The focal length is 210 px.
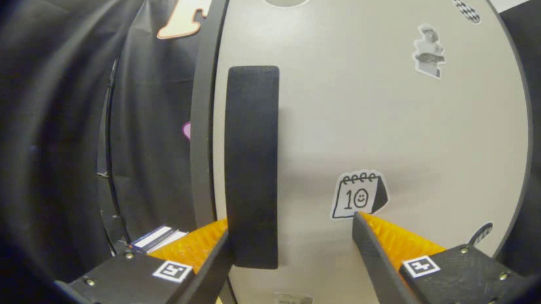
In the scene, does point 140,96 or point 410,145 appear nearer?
point 410,145

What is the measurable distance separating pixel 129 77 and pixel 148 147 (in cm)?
31.5

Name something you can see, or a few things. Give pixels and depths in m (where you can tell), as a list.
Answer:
- small sticker (294, 300)
- shut cabinet door (398, 118): 0.142 m
- tall black handle (252, 165): 0.118 m

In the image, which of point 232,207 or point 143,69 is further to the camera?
point 143,69

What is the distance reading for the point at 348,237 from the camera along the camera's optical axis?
6.08 inches

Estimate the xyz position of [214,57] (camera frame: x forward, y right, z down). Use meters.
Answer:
(0.147, -0.046, -0.082)

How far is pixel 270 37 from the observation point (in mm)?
146

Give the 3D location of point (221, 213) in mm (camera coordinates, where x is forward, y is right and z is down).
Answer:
(154, -38, 53)

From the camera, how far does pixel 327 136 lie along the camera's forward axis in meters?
0.148

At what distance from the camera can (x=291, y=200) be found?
15.4 cm

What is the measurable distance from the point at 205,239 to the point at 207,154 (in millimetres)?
67

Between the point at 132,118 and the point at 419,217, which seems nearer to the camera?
the point at 419,217

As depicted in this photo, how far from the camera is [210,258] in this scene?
0.097 meters

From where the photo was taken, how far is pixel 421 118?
0.140m

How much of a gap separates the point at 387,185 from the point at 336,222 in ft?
0.170

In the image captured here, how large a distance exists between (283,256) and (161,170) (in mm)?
622

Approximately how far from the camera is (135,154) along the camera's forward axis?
2.143 ft

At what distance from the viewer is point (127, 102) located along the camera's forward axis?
0.642 m
